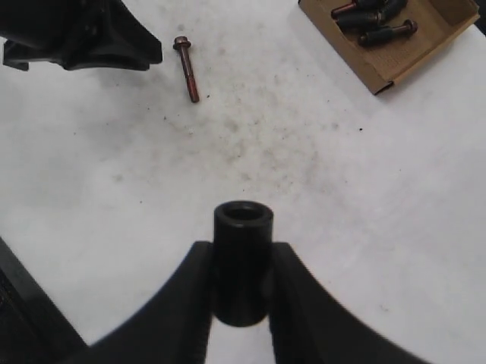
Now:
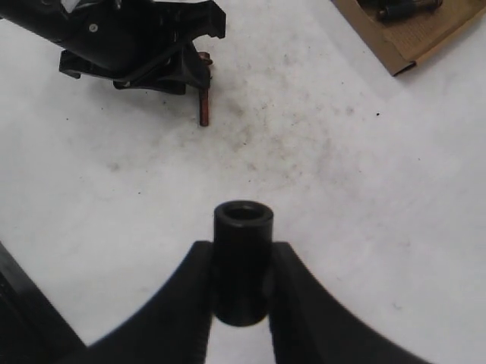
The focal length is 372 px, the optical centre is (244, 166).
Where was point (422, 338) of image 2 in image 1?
[409, 339]
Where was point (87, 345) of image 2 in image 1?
[89, 345]
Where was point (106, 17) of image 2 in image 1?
moved
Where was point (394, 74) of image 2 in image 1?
[375, 93]
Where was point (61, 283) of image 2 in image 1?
[66, 287]
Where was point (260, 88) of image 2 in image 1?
[252, 105]
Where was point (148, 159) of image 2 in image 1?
[149, 171]
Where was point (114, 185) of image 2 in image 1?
[117, 195]
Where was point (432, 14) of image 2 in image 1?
[408, 39]
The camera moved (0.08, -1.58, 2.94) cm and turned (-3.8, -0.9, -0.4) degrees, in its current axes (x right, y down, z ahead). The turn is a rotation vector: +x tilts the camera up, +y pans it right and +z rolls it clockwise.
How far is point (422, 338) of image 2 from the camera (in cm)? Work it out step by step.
In image 1: (409, 339)
Lens distortion: small
With the camera's turn undone = (409, 339) rotated by (3.8, 0.9, 0.4) degrees = (410, 312)
Shift in y = 312 - 338 = -26 px
Pixels from centre = 312 - 166 = 146 px
Depth = (focal length · move down - pixels from centre · move ahead) / shift = (372 · (-1.58) - 146 · 2.94) / (-26) = (-587.76 - 429.24) / (-26) = -1017 / (-26) = 39.1 cm
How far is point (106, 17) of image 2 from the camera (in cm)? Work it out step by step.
In image 1: it moved, so can't triangulate
Depth ≈ 24.9 cm
